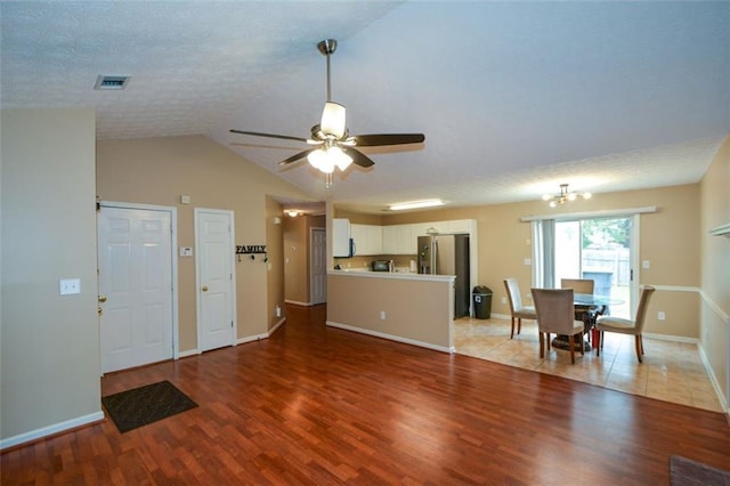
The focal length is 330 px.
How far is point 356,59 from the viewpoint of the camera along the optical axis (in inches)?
109

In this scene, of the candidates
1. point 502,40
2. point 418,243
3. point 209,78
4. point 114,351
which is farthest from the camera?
point 418,243

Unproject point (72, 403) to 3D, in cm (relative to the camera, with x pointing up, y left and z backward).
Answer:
(-136, 248, -277)

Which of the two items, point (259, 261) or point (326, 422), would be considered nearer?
point (326, 422)

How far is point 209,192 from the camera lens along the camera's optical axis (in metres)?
4.79

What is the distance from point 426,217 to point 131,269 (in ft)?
18.8

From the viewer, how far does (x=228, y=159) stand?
5012 millimetres

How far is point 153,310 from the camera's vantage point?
14.0ft

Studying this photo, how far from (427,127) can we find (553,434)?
3.01 m

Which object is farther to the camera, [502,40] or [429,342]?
[429,342]

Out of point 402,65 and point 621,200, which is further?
point 621,200

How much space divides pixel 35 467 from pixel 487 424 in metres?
3.33

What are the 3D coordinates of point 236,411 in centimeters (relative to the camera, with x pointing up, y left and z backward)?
(-154, 117, -298)

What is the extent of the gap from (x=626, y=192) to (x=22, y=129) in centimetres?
748

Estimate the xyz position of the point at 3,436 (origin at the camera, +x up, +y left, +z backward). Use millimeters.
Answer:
(-1461, 2729, -2469)

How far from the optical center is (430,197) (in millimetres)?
5938

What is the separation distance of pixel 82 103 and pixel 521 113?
150 inches

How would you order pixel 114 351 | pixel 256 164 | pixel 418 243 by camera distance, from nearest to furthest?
1. pixel 114 351
2. pixel 256 164
3. pixel 418 243

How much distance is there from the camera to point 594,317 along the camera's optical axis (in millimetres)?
4531

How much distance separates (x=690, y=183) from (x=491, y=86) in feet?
13.8

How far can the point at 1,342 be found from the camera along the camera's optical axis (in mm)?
2471

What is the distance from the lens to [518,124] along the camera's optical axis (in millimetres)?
3168

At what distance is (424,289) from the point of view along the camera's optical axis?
15.9 feet
